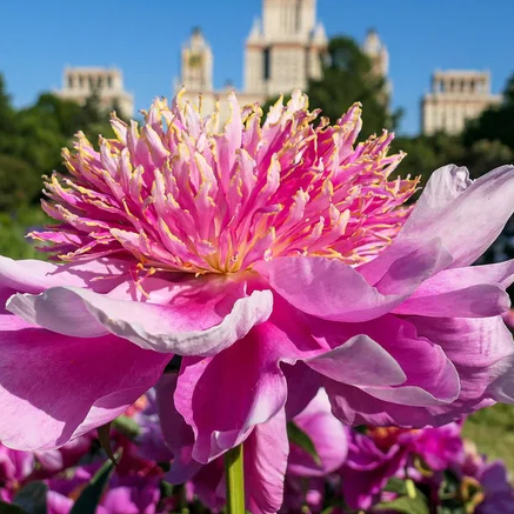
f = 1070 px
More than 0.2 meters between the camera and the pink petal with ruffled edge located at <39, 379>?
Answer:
Yes
